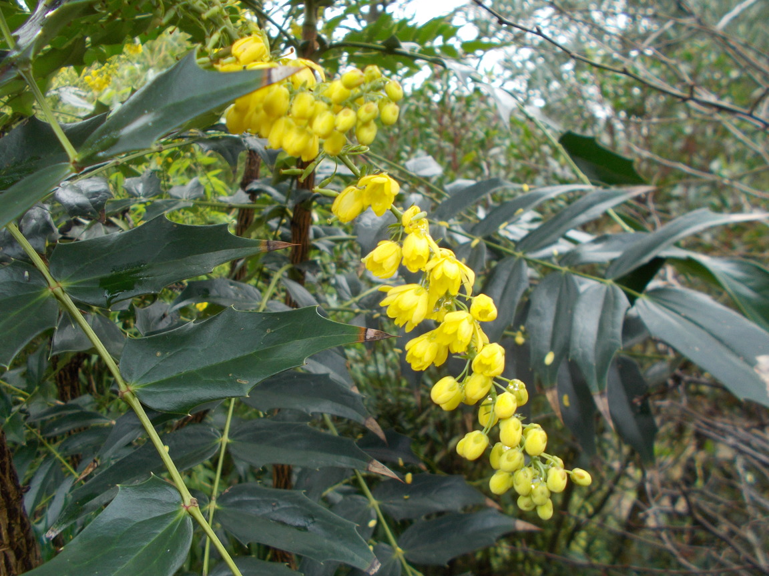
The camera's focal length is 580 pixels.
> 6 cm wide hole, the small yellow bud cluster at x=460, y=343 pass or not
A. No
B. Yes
B.
